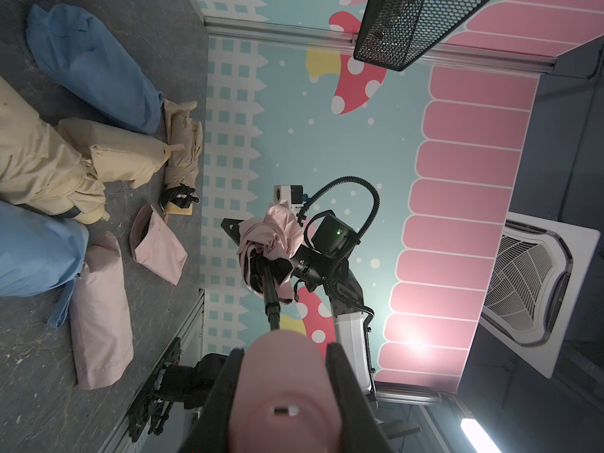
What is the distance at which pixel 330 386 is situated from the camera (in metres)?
0.072

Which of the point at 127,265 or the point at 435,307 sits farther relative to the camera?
the point at 435,307

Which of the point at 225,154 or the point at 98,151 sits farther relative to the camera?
the point at 225,154

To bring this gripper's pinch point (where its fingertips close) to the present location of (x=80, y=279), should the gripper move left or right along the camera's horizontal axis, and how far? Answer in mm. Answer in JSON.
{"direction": "left", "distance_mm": 215}

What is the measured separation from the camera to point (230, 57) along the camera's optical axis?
2.243 ft

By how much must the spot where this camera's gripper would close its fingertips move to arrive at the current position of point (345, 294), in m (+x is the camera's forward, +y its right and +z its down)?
(0.376, 0.085, 0.067)

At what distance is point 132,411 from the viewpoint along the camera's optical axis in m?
0.425

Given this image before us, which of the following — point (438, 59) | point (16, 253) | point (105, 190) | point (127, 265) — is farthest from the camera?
point (438, 59)

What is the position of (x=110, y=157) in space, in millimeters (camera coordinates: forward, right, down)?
(241, -196, -66)

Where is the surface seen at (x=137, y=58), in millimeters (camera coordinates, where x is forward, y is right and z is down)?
(343, -240, -229)

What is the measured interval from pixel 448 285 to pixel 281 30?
0.866 metres

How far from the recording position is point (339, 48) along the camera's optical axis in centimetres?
69.5

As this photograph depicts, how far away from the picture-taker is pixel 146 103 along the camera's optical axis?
30.0 centimetres

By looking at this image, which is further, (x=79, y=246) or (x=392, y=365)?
(x=392, y=365)

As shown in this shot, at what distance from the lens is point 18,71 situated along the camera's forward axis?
0.186m

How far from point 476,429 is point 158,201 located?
1.038 m

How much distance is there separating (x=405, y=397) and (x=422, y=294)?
1.118ft

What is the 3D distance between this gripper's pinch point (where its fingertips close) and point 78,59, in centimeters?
28.0

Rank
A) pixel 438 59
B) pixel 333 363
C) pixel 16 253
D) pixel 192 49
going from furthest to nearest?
pixel 438 59, pixel 192 49, pixel 16 253, pixel 333 363

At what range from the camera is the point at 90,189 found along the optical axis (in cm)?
20.9

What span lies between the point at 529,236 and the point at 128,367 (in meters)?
2.468

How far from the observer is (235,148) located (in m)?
0.732

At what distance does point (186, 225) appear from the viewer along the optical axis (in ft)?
2.006

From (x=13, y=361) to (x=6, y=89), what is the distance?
0.219 meters

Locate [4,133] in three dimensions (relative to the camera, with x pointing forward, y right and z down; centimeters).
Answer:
(14.0, -18.4, -5.4)

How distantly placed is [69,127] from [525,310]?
250.7 cm

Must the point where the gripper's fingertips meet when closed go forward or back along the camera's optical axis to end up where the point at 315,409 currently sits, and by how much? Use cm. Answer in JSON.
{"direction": "back", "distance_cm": 3.2}
